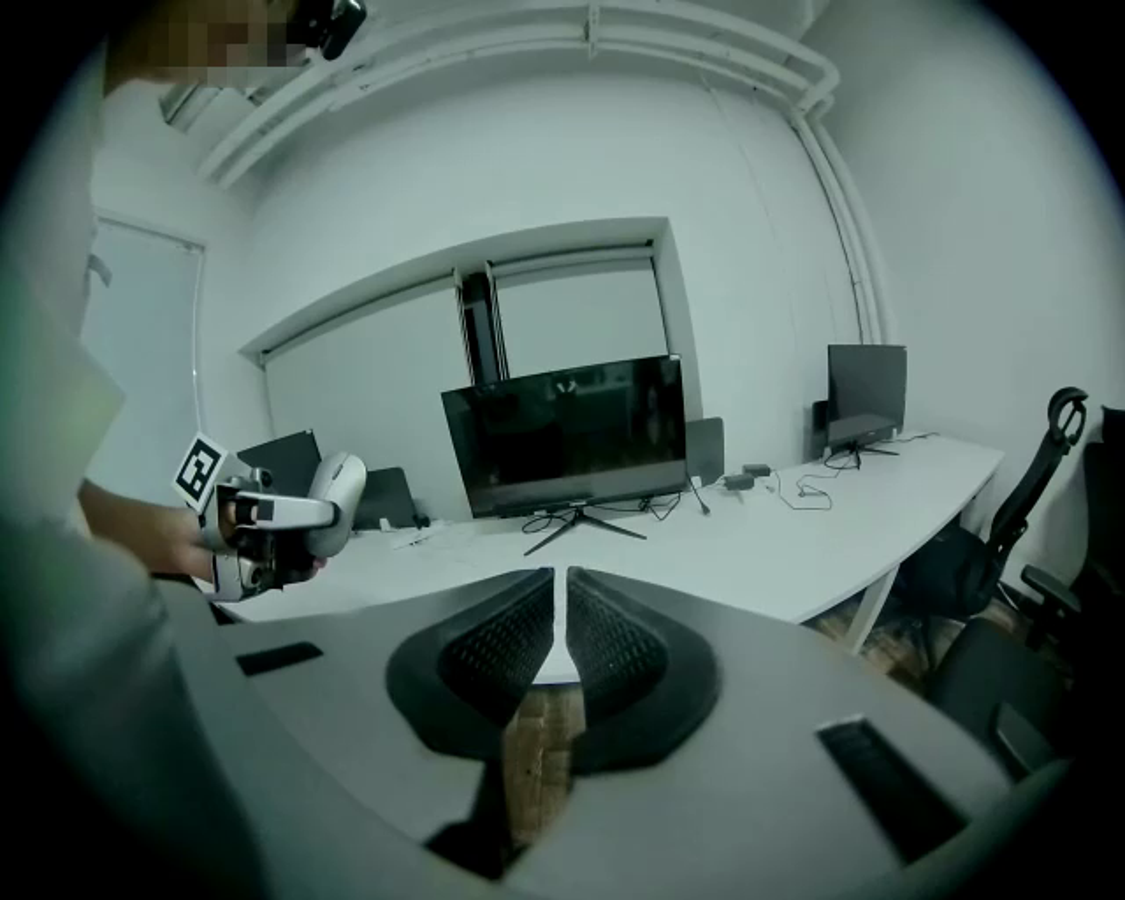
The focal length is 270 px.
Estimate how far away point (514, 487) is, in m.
0.703
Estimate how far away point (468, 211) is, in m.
0.762
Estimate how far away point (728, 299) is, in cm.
83.1
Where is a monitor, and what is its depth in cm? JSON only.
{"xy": [584, 436], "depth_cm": 66.5}
